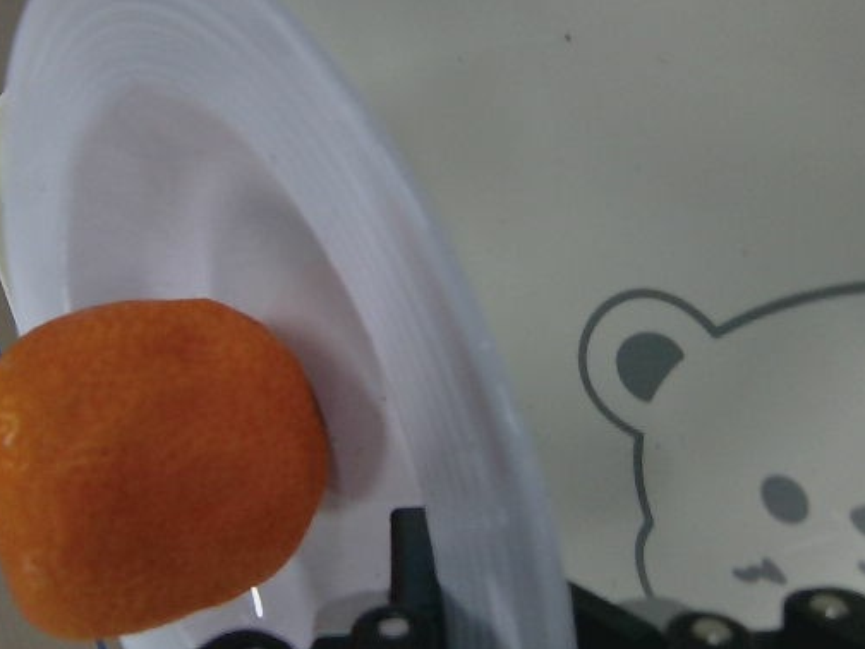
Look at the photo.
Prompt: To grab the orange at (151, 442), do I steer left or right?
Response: Left.

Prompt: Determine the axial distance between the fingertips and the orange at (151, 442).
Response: Approx. 25 mm.

